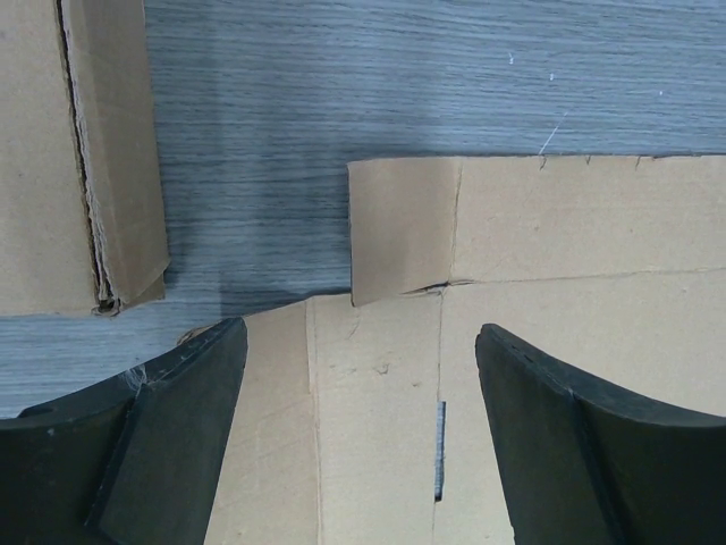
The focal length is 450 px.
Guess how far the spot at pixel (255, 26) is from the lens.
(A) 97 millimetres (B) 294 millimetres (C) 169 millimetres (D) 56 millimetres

C

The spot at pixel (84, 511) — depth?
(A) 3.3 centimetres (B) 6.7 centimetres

B

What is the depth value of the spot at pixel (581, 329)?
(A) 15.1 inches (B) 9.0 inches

B

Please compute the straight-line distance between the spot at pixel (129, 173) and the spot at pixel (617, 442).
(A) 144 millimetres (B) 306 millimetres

A

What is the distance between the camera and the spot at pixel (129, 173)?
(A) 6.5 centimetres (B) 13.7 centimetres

B

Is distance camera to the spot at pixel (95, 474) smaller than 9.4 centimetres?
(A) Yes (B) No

A

